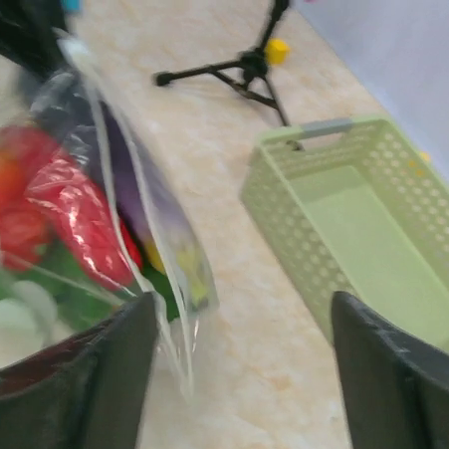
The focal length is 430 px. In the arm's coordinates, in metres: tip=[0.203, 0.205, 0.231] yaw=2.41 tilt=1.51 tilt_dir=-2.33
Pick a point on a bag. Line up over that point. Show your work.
Bag: pixel (75, 238)
Going straight down, the gripper lands at: (133, 439)
Offset right in the picture ≈ -0.064 m
Offset up in the picture ≈ 0.052 m
Picture right, in the arm's axes = (cos(yaw), sin(yaw)) = (cos(2.41), sin(2.41)) = (-0.744, 0.668)
Picture up, in the arm's axes = (-sin(yaw), cos(yaw)) = (-0.668, -0.744)
Move = offset right × picture right + offset up × picture up = -0.064 × (-0.744, 0.668) + 0.052 × (-0.668, -0.744) = (0.013, -0.081) m
Goal = tip + move = (0.203, 0.205) + (0.013, -0.081) = (0.216, 0.124) m
Length of the move = √(0.013² + (-0.081)²) = 0.082 m
Lined up to begin with (within 0.02 m)? 0.082 ≥ 0.02, so no
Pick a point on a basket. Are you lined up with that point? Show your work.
Basket: pixel (371, 231)
Going straight down, the gripper lands at: (133, 439)
Offset right in the picture ≈ 0.243 m
Offset up in the picture ≈ 0.252 m
Picture right, in the arm's axes = (cos(yaw), sin(yaw)) = (cos(2.41), sin(2.41)) = (-0.744, 0.668)
Picture up, in the arm's axes = (-sin(yaw), cos(yaw)) = (-0.668, -0.744)
Move = offset right × picture right + offset up × picture up = 0.243 × (-0.744, 0.668) + 0.252 × (-0.668, -0.744) = (-0.349, -0.025) m
Goal = tip + move = (0.203, 0.205) + (-0.349, -0.025) = (-0.146, 0.180) m
Length of the move = √((-0.349)² + (-0.025)²) = 0.350 m
Lined up (within 0.02 m)? 0.350 ≥ 0.02, so no
